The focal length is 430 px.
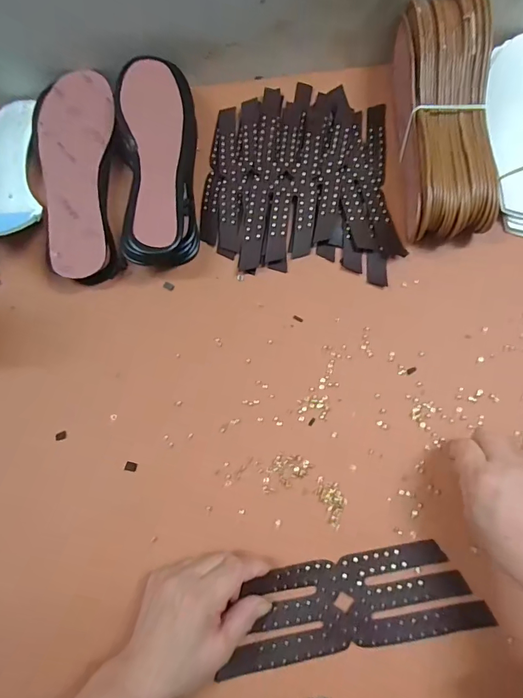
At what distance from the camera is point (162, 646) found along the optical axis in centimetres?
29.4

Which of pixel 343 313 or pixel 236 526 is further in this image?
pixel 343 313

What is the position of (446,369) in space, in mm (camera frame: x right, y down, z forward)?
(176, 20, 404)

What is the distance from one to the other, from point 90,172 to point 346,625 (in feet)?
1.573

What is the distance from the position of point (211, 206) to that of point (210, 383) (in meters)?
0.185

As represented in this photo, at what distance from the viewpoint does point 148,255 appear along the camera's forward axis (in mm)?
393

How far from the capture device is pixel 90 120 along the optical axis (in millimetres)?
450

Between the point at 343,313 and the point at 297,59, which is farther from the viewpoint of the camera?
the point at 297,59

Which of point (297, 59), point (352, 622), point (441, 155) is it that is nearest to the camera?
point (352, 622)

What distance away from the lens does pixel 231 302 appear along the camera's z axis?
1.394 ft

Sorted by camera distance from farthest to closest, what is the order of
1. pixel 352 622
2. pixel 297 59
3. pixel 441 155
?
pixel 297 59
pixel 441 155
pixel 352 622

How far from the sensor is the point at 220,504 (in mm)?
374

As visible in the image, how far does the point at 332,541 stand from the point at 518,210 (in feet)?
1.222

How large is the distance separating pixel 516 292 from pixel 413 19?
11.24 inches

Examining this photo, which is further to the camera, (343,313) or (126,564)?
(343,313)

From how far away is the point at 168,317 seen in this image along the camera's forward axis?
16.64 inches

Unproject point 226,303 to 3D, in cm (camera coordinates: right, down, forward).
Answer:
(-3.5, -4.5, 42.4)

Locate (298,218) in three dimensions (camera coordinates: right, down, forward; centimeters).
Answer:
(3.8, -13.4, 43.9)

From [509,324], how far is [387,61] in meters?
0.324

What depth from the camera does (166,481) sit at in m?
0.381

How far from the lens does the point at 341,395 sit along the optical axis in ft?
1.313

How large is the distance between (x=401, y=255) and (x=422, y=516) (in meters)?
0.249

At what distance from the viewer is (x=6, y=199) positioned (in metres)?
0.447
